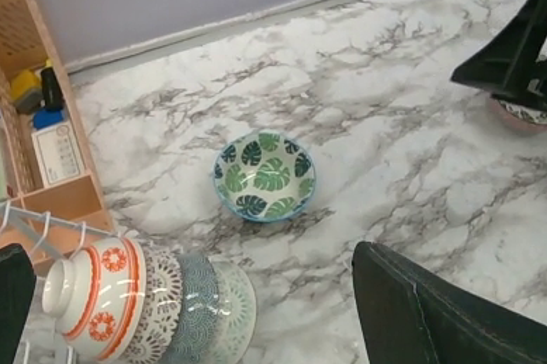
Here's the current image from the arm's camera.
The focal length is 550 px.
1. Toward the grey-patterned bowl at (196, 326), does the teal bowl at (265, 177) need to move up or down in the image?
down
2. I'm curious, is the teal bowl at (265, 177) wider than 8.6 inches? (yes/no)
no
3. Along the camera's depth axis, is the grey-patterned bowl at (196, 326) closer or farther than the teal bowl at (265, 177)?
closer
